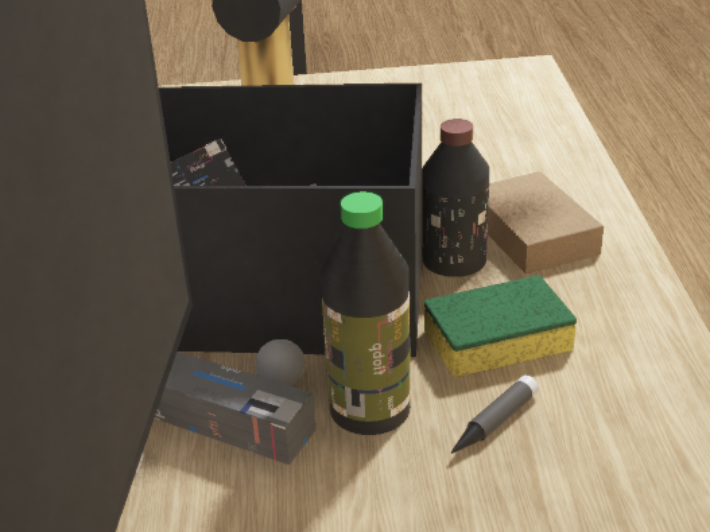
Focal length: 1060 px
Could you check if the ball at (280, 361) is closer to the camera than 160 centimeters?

yep

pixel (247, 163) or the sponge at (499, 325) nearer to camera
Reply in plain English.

The nearer one is the sponge at (499, 325).

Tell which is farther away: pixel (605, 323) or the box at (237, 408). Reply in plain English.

It's pixel (605, 323).

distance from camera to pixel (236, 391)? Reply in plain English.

84.4 centimeters or so.

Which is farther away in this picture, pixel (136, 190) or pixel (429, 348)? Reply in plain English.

It's pixel (429, 348).

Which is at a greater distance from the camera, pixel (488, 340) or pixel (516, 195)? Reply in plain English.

Pixel (516, 195).

